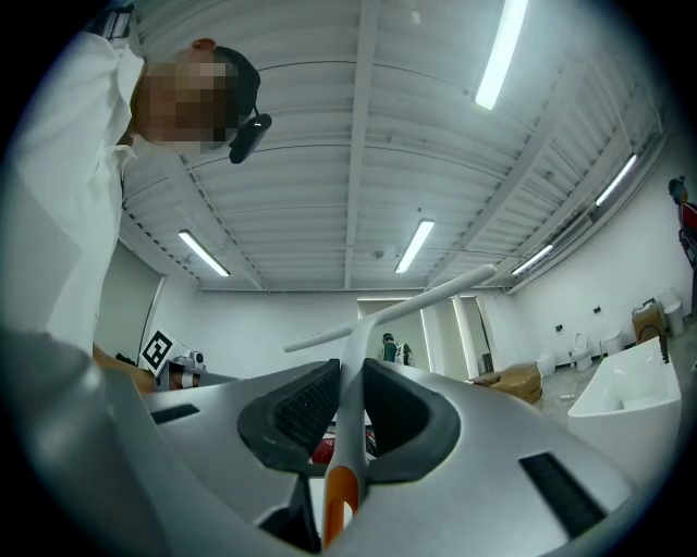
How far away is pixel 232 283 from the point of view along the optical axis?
11.235ft

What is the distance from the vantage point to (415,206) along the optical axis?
1.914 meters

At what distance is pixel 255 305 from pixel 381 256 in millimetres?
2936

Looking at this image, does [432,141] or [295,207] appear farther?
[295,207]

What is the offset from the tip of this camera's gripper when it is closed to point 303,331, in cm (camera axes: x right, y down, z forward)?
(-95.9, 102.8, 308.8)

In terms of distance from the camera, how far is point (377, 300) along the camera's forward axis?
12.069 feet

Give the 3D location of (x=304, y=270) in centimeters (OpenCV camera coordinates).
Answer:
(-92.1, -15.9, 319.5)

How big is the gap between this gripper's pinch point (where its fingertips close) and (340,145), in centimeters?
173.3

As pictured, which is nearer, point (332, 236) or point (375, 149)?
point (375, 149)

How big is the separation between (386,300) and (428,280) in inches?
42.70

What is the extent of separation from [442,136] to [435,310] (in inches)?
139.36

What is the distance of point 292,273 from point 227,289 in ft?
5.858

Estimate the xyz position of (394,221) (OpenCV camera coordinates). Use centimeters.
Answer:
(60.4, -78.3, 214.7)

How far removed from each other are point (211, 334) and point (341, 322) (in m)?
2.941

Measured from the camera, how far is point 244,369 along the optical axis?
270.5cm

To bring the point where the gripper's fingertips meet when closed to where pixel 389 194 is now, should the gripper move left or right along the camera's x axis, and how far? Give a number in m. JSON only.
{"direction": "right", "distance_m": 0.457}

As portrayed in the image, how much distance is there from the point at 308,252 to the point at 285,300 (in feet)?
4.638

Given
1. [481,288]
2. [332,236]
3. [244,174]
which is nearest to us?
[244,174]

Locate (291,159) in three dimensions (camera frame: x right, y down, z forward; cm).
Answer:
(-58.3, -117.0, 135.6)

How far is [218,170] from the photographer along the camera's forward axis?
4.247ft

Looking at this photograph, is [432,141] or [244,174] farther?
[244,174]

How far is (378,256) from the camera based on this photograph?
2.272m

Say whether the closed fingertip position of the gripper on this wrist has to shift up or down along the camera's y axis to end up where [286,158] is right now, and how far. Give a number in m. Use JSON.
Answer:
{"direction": "up", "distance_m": 1.228}

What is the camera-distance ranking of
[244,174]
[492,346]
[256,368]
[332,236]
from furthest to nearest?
[492,346]
[256,368]
[332,236]
[244,174]

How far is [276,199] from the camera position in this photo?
5.749 ft

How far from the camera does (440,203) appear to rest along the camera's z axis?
73.10 inches

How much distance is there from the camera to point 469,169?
4.574 feet
